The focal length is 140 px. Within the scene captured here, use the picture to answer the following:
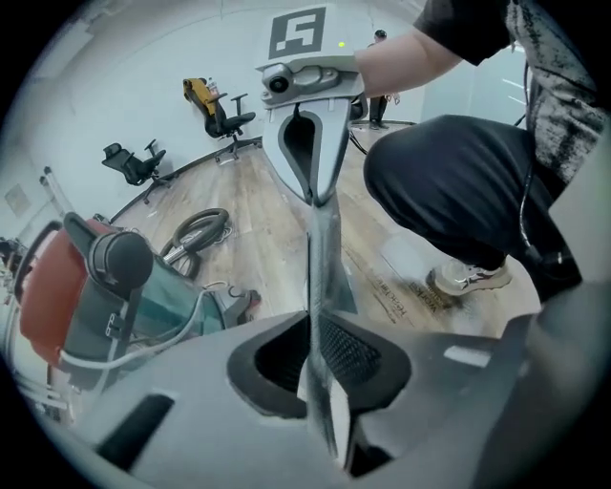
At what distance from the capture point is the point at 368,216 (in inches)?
24.00

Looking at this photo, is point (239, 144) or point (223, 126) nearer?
point (223, 126)

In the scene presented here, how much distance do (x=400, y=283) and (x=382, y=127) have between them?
3046 mm

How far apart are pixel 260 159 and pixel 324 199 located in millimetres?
1522

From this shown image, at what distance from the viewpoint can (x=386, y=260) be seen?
46.0 centimetres

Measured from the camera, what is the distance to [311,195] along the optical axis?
0.439 feet

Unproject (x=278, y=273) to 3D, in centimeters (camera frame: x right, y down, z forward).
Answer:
(-10.4, 10.8, 47.5)

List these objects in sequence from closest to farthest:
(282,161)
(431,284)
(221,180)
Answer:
(282,161), (431,284), (221,180)

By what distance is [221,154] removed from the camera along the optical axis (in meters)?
1.760

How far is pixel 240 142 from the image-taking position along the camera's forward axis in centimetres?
167.7

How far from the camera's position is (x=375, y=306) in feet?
1.210

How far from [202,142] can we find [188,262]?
7.453ft

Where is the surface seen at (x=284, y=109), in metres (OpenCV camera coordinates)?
(-0.025, -0.138, 0.118)

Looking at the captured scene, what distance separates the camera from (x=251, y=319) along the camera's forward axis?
383mm

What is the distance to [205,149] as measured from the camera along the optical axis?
5.789ft

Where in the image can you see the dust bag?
[323,267]

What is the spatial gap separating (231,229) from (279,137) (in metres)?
0.620

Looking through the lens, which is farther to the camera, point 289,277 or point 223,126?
point 223,126
